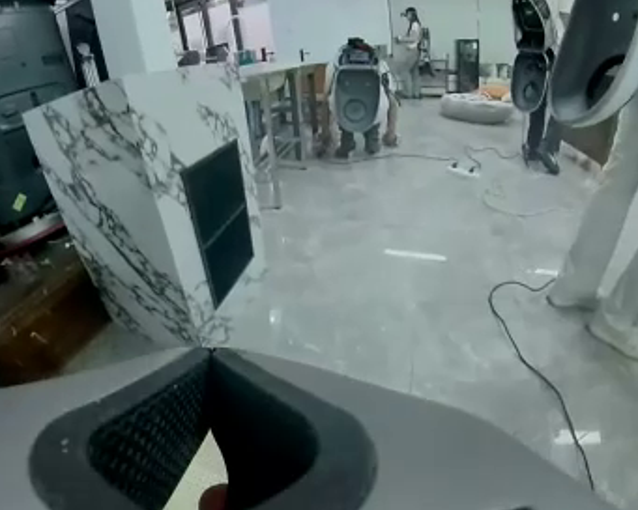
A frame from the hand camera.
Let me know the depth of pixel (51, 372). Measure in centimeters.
64.1 centimeters, roughly.

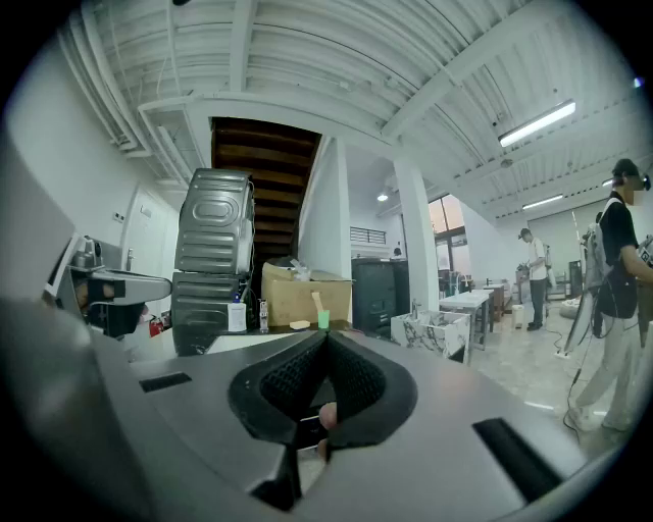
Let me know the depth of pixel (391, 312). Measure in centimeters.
153.4 centimeters, roughly.

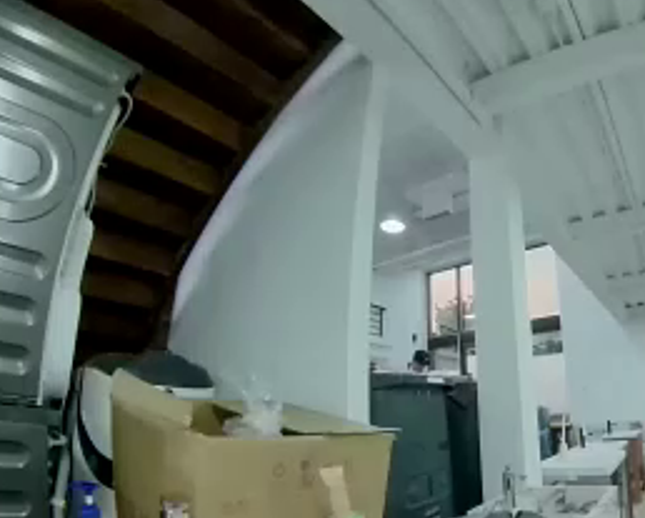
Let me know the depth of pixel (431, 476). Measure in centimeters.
142.8 centimeters, roughly.

